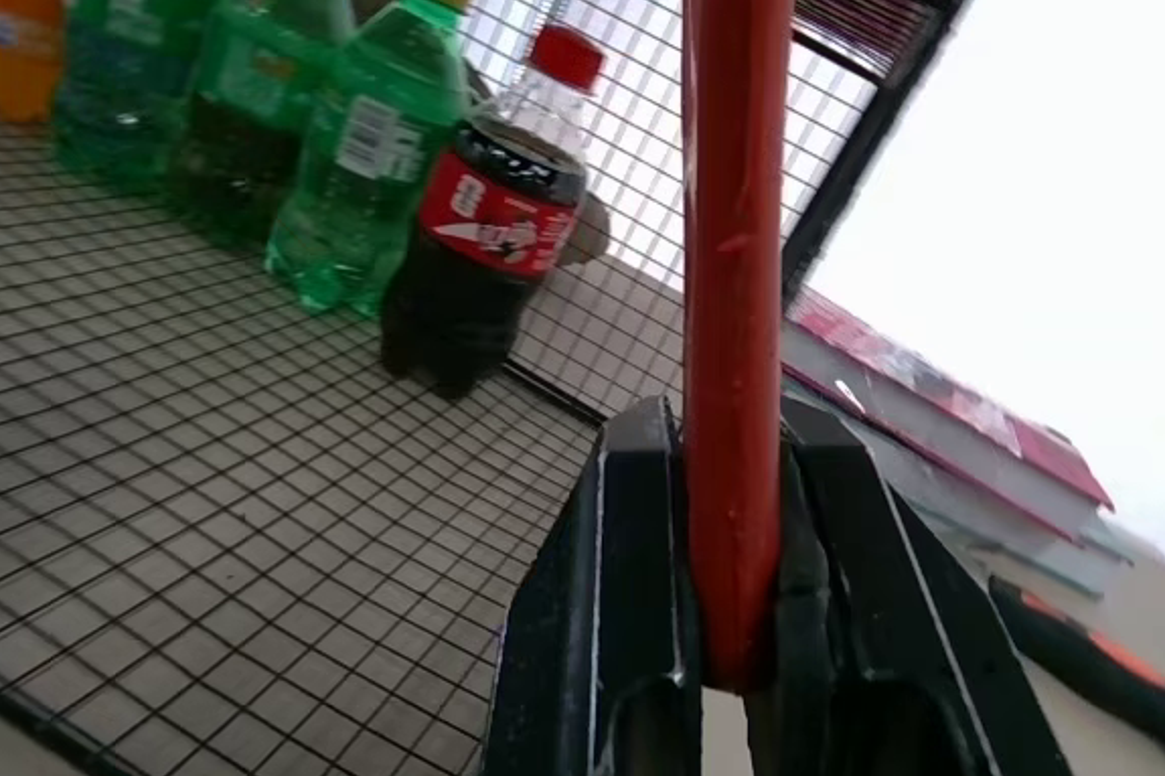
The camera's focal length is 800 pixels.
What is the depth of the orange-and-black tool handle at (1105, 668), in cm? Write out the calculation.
Actual span ≈ 3.2 cm
Endpoints: (1085, 700), (1120, 647)
Span in the image = √((1120 - 1085)² + (700 - 647)²) = 64 px
Depth = focal length × actual span / span in the image = 800 × 3.2 / 64 = 40.0 cm
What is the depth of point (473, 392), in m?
0.367
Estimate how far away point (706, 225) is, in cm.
6.0
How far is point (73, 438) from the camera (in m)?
0.227
